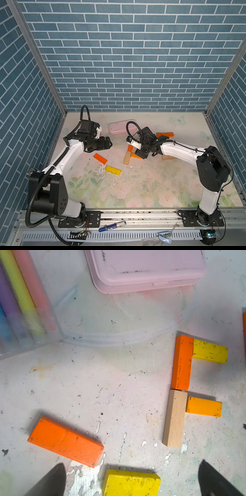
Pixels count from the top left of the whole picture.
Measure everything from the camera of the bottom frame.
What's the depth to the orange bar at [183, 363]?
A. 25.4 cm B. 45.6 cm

A. 25.4 cm

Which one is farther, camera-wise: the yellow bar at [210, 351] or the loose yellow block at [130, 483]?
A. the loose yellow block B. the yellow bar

B. the yellow bar

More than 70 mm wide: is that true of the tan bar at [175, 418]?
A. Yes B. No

B. No

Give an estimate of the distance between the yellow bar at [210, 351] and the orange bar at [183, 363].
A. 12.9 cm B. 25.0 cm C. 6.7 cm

C. 6.7 cm

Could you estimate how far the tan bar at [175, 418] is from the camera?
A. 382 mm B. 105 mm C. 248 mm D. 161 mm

C. 248 mm

